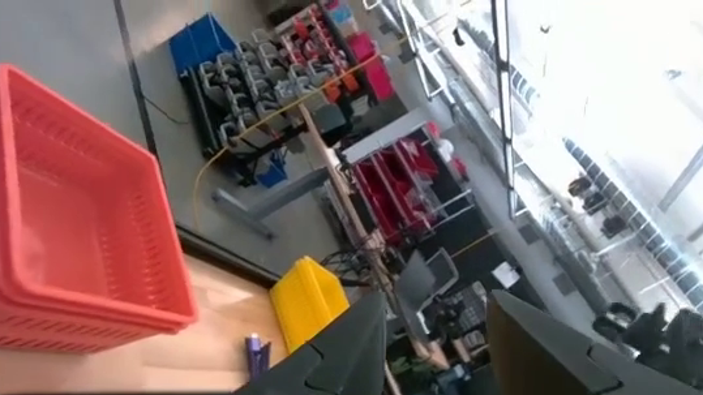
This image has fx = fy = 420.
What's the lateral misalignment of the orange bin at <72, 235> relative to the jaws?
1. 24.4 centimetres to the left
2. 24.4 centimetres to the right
1
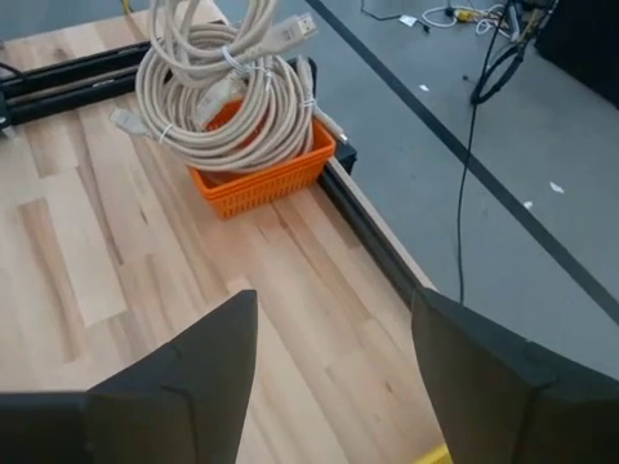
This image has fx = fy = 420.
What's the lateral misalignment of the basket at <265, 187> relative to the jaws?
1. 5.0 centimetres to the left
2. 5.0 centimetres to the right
1
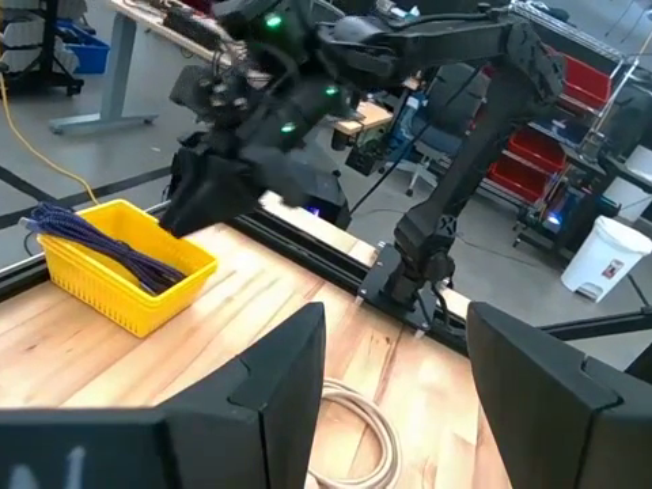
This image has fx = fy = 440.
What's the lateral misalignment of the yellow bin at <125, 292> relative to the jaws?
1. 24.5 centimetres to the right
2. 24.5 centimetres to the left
2
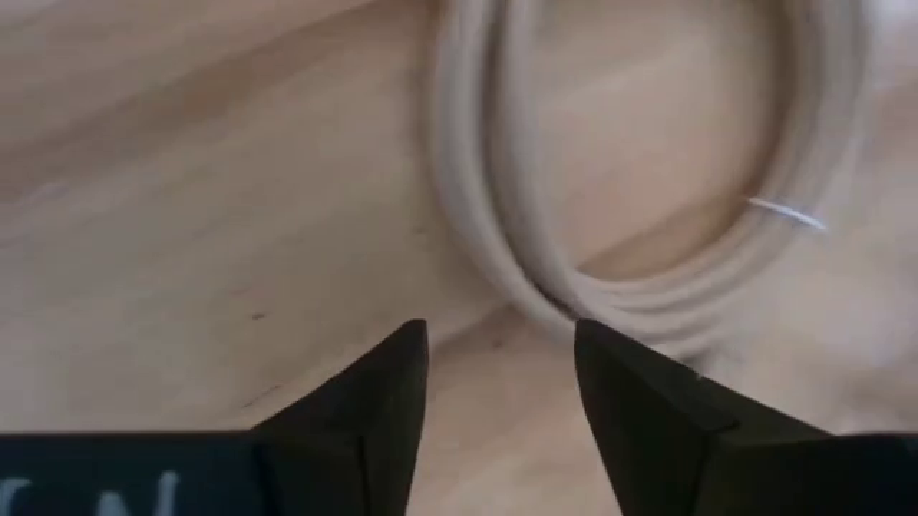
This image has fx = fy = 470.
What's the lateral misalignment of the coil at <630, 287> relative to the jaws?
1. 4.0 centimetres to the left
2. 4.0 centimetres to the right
2
